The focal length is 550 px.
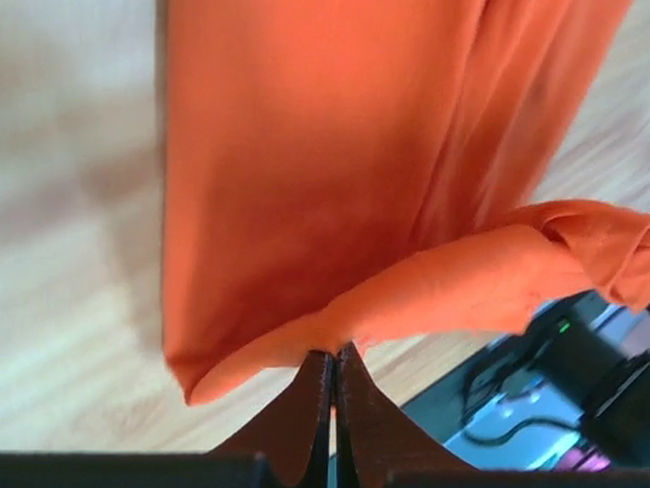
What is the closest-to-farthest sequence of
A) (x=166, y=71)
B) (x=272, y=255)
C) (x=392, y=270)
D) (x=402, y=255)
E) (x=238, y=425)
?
(x=166, y=71), (x=392, y=270), (x=272, y=255), (x=402, y=255), (x=238, y=425)

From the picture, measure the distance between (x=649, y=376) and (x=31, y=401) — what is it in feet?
1.33

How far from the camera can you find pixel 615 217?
0.659ft

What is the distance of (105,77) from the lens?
0.14 m

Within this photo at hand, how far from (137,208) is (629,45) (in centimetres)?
26.9

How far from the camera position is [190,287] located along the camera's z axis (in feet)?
0.64

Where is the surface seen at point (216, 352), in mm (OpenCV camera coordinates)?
(-43, 43, 216)

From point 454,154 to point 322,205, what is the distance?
65 mm

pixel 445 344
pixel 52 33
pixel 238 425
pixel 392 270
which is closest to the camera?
pixel 52 33

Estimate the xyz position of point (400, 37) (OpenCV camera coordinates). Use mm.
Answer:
(25, -68, 184)

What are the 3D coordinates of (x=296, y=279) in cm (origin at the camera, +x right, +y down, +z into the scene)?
(-1.2, 1.4, 22.4)

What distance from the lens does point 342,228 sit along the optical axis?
0.22 m

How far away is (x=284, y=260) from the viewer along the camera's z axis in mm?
215

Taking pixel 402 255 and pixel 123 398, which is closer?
pixel 123 398

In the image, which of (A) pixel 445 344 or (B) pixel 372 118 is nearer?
(B) pixel 372 118

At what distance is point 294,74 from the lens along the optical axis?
170mm

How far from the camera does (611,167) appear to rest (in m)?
0.37

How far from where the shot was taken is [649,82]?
0.33 metres

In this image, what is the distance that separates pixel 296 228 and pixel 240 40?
76mm

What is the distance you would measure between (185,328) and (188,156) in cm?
6.9

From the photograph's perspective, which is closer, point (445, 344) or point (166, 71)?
point (166, 71)

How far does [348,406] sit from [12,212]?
0.11 m

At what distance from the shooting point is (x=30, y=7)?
126 millimetres
